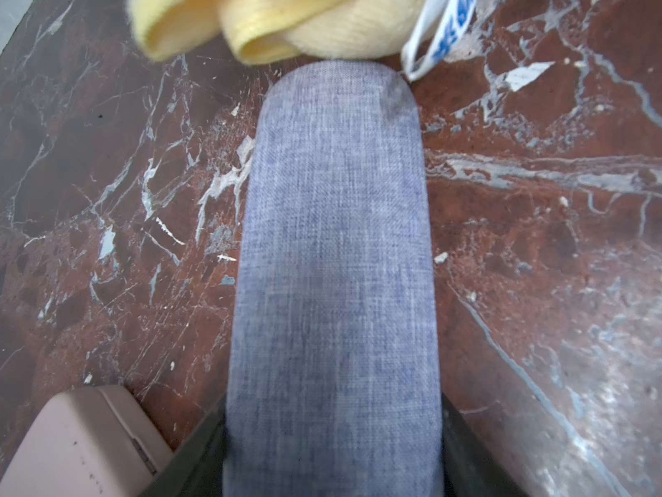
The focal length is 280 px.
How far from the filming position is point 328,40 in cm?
9.7

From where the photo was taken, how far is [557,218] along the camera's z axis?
3.83 inches

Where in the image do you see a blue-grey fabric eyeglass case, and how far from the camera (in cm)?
(334, 259), 8.3 cm

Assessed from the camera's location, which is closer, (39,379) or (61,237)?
(39,379)

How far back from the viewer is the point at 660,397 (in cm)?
7.8

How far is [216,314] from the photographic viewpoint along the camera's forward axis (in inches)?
5.59

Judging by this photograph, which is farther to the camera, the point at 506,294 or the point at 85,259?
the point at 85,259

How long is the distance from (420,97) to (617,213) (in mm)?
85

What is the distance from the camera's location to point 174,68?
20.6 cm

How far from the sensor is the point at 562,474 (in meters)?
0.082

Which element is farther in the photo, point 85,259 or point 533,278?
point 85,259

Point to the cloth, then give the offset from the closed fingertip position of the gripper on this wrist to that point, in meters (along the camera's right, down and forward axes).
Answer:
(281, 26), offset (-0.019, -0.122, 0.001)

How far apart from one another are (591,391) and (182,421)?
0.164 metres

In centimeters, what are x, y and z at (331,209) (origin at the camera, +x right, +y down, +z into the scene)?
(0.0, -1.2, 8.8)

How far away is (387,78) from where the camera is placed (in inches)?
4.06

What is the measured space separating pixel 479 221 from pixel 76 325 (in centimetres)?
23.9

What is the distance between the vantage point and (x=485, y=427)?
9.2 cm

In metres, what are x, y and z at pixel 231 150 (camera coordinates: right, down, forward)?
(-0.059, -0.054, 0.165)

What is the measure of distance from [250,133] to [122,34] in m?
0.198
